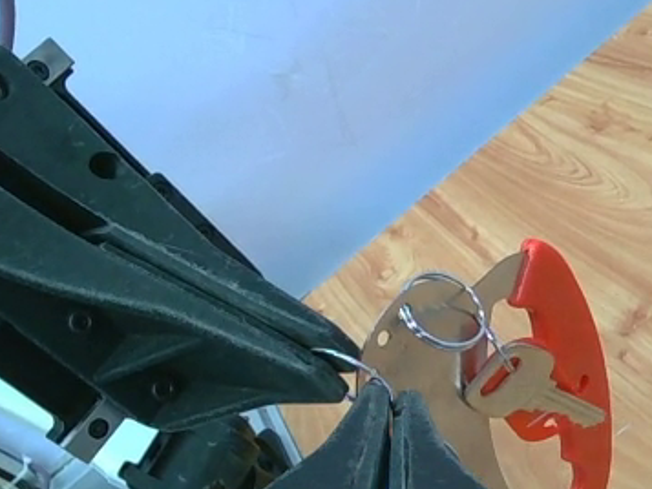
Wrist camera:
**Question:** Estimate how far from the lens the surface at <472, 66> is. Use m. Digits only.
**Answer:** 0.818

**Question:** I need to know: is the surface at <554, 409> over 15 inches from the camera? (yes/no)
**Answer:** No.

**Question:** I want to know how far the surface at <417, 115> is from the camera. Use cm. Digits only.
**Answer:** 82.1

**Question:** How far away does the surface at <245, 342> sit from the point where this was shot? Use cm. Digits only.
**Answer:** 16.4

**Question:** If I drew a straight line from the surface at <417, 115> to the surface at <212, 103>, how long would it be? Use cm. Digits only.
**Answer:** 22.8

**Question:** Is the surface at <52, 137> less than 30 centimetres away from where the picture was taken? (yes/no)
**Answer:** Yes.

